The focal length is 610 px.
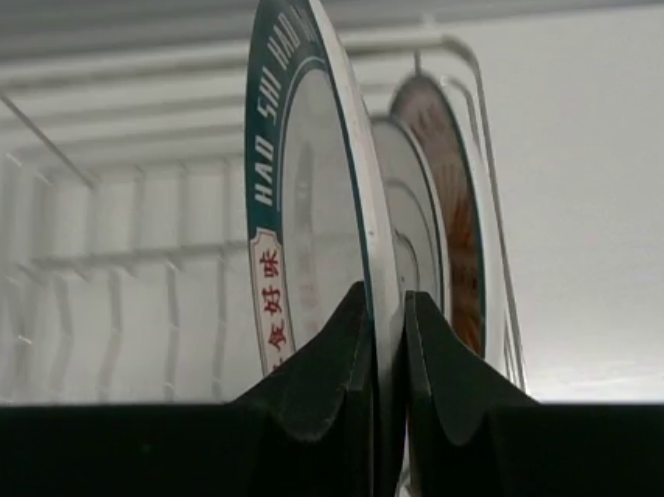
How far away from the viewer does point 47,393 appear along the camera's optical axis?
0.44m

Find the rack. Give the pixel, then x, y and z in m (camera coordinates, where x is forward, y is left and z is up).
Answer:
[75,260], at (0.464, 0.185, -0.008)

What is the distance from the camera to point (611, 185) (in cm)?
40.9

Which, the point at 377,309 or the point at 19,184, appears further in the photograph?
the point at 19,184

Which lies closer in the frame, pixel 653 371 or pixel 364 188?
pixel 364 188

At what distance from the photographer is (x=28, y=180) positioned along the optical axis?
0.49 meters

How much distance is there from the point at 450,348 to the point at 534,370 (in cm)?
31.1

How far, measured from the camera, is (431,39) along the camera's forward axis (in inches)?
18.37

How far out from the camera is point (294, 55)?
0.644ft

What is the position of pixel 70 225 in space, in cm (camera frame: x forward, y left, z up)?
(47.4, 19.3, 1.7)

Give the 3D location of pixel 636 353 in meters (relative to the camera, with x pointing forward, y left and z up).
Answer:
(0.376, -0.195, -0.068)

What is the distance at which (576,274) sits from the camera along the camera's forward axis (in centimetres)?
39.7

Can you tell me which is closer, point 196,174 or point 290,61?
point 290,61

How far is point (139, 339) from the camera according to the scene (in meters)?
0.44

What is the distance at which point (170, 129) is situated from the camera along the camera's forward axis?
482 mm

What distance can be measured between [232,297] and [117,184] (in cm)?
13.2

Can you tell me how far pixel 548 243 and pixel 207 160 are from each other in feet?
0.84

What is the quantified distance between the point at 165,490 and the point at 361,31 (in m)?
0.48
